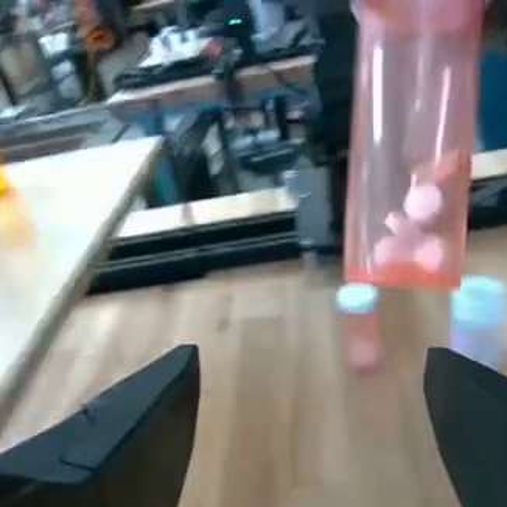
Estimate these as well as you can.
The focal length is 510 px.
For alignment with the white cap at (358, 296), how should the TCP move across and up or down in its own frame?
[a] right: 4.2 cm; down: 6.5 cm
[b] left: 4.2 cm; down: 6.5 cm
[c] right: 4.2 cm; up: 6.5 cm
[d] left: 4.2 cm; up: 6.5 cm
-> [a] right: 4.2 cm; down: 6.5 cm
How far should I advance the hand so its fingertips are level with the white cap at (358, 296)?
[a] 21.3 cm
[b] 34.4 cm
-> [a] 21.3 cm
